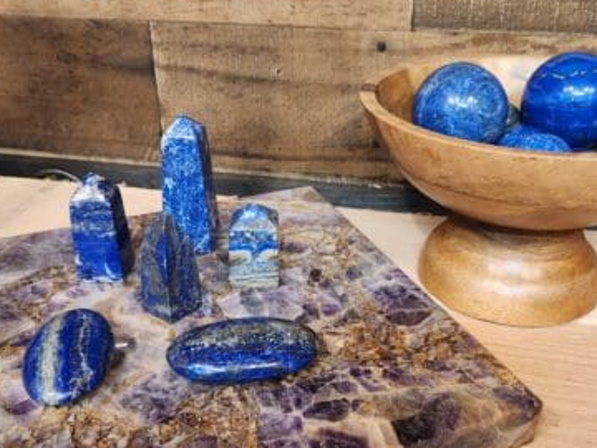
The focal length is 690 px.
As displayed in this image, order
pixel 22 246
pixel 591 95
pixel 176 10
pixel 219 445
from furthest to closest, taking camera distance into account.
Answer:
1. pixel 176 10
2. pixel 22 246
3. pixel 591 95
4. pixel 219 445

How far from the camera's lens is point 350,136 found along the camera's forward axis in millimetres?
864

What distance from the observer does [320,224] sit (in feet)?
2.45

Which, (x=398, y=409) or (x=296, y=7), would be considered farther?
(x=296, y=7)

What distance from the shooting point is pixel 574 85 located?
0.60 metres

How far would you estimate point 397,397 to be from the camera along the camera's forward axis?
1.66ft

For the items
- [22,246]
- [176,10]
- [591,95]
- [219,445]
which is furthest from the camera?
[176,10]

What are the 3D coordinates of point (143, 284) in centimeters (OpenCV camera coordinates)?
(-14, 5, 60)

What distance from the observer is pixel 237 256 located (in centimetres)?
63

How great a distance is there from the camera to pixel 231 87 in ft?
2.84

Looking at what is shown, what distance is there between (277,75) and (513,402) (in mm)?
499

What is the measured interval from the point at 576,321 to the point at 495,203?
6.8 inches

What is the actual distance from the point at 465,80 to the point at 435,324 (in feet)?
0.70

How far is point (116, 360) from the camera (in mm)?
543

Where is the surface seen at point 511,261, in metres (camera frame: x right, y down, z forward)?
(0.19, 0.03, 0.62)

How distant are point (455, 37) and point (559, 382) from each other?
406 millimetres

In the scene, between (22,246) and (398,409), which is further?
(22,246)

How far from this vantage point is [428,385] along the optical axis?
1.70ft

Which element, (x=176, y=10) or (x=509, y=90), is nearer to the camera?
(x=509, y=90)

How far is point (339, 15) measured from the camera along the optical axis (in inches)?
31.7

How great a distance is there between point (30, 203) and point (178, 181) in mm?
311

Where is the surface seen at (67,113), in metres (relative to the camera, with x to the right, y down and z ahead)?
(-0.31, -0.15, 0.93)

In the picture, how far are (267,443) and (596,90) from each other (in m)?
0.40
